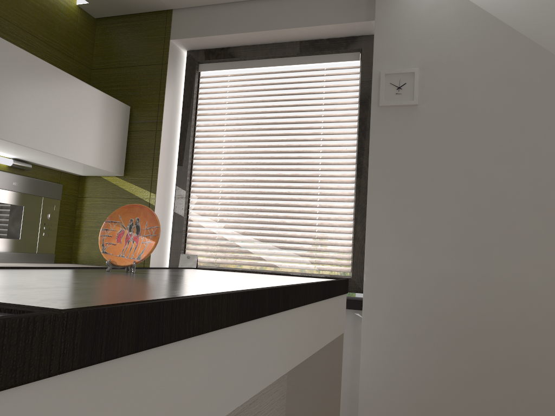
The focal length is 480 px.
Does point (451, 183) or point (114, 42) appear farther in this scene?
point (114, 42)

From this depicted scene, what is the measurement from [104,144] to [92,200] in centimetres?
42

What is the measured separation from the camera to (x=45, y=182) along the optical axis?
2728mm

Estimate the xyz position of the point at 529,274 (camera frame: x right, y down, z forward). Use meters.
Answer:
(1.09, 0.29, 2.08)

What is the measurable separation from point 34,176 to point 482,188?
2334 millimetres

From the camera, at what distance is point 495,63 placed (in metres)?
2.23

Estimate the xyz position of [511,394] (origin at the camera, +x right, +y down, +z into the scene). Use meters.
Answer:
(1.00, 0.79, 2.04)

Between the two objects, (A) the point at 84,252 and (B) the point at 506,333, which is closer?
(B) the point at 506,333

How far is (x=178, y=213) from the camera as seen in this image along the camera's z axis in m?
2.95

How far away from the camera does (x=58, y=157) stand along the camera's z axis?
2.41m

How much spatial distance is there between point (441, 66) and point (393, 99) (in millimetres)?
267

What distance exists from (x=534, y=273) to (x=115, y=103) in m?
2.36

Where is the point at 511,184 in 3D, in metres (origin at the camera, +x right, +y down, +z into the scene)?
(1.05, -0.11, 2.14)

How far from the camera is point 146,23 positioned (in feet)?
9.84

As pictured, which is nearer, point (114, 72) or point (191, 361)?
point (191, 361)

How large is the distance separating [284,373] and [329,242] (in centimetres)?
165

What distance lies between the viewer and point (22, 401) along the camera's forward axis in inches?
15.1

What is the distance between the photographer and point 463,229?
7.16ft

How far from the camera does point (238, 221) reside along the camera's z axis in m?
2.86

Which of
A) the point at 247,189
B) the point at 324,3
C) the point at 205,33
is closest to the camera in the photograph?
the point at 324,3

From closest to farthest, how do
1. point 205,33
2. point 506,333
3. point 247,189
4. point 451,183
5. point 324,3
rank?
point 506,333, point 451,183, point 324,3, point 205,33, point 247,189

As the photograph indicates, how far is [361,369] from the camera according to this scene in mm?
2247

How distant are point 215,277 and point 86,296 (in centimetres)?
77
